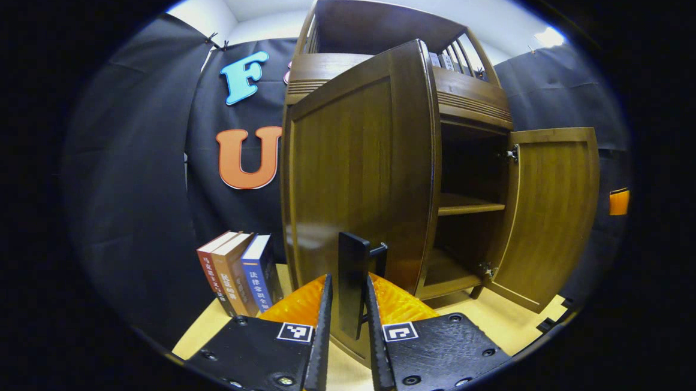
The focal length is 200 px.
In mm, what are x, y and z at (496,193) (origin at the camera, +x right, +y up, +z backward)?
(405, 2, -412)

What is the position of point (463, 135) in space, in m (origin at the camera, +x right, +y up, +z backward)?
(0.312, 0.184, -0.429)

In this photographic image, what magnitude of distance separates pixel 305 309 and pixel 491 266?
55.2cm

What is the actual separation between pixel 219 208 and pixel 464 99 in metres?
0.973

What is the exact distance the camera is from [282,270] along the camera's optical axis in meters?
0.700

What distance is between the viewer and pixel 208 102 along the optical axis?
61.8 centimetres

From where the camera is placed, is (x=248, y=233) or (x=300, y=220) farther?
(x=248, y=233)

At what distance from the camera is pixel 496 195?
412 millimetres

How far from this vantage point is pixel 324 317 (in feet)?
0.267

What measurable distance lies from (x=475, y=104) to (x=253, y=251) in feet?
2.012

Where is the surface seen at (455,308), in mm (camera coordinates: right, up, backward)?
(318, -385, -408)

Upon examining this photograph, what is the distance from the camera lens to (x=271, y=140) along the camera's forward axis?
28.07 inches

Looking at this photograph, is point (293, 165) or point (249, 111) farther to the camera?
point (249, 111)

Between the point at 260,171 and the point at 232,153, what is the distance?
16.1cm

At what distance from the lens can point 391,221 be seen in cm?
15.4

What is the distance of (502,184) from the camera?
38.5 cm

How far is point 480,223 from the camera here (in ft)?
1.570

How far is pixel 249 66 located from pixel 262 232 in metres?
0.901

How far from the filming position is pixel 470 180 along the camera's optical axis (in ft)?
1.760

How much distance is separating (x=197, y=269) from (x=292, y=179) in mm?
807

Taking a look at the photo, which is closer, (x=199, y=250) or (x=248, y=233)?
(x=199, y=250)

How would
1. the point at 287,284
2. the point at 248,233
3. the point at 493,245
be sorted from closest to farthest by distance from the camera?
the point at 493,245 < the point at 287,284 < the point at 248,233

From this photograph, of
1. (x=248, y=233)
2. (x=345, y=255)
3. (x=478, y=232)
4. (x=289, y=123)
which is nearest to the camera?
(x=345, y=255)
